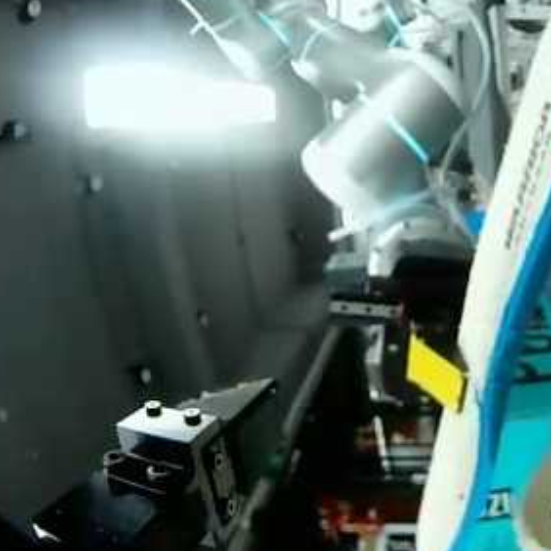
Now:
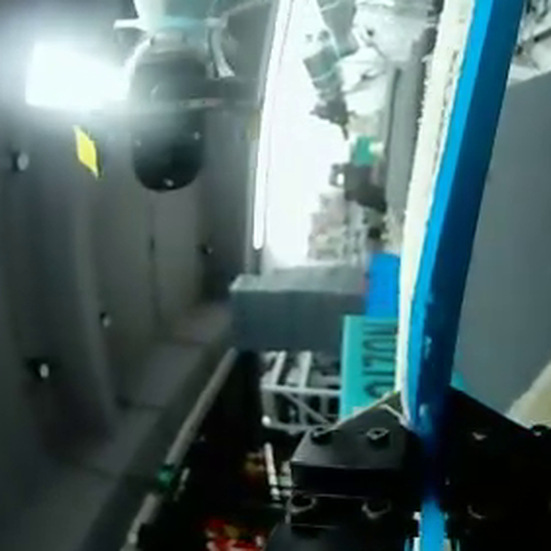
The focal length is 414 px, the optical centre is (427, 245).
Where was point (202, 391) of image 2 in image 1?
[307, 374]
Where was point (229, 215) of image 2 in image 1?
[314, 199]
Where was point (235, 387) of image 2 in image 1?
[340, 365]
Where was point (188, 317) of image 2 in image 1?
[286, 303]
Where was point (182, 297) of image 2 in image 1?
[278, 285]
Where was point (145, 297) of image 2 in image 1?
[241, 291]
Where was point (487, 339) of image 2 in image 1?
out of view
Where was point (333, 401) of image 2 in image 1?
hidden
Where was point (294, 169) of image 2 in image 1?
hidden
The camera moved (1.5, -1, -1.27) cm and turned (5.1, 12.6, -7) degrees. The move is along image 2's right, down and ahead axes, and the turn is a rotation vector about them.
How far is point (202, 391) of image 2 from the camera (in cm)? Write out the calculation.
Same point in image 1: (307, 374)
Lens distortion: too large to triangulate
Estimated depth ≈ 401.6 cm
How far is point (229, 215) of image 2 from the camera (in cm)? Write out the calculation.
Same point in image 1: (314, 199)
Lens distortion: too large to triangulate
Estimated depth ≈ 524.6 cm
